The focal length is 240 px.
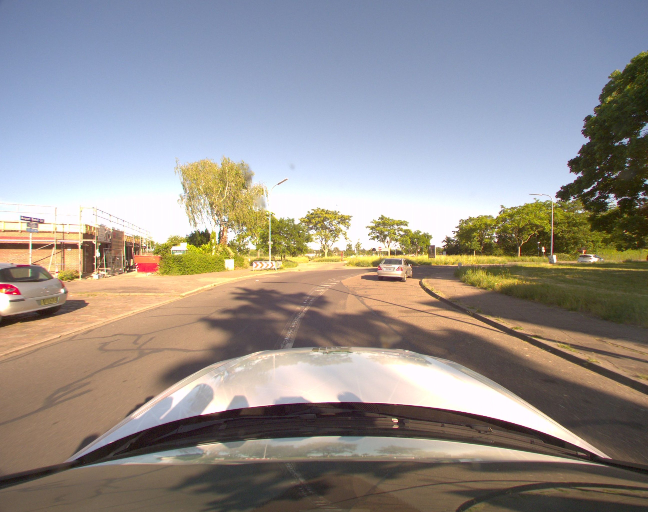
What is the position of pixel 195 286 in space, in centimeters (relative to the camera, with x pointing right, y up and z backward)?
(-678, -162, -1232)

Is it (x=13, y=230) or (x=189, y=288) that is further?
(x=13, y=230)

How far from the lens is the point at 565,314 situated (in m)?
5.83

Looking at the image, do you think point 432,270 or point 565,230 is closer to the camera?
point 432,270

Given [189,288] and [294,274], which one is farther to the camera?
[294,274]

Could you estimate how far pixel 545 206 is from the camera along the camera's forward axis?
4541 centimetres

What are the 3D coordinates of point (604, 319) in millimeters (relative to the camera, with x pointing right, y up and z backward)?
(6024, -1396, -5291)

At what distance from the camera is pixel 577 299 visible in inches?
249

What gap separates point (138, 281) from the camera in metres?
14.4

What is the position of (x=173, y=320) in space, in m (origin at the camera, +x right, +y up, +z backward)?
(-3.89, -1.63, -6.08)

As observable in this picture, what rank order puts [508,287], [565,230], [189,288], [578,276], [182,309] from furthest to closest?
[565,230]
[578,276]
[189,288]
[508,287]
[182,309]

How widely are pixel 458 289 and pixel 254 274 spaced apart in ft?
49.5

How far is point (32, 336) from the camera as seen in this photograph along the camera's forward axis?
494cm

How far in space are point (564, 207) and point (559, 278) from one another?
175ft

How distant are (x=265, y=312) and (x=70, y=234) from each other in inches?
697

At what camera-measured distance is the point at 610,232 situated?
18.4 m

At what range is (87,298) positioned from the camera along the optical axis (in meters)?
9.23

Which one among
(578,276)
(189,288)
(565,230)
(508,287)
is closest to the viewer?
(508,287)

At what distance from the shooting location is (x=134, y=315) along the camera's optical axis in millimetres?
6677

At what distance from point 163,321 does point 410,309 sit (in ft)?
21.3

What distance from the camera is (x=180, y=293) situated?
1053 centimetres

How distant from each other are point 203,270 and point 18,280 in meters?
15.0

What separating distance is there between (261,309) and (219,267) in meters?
17.3
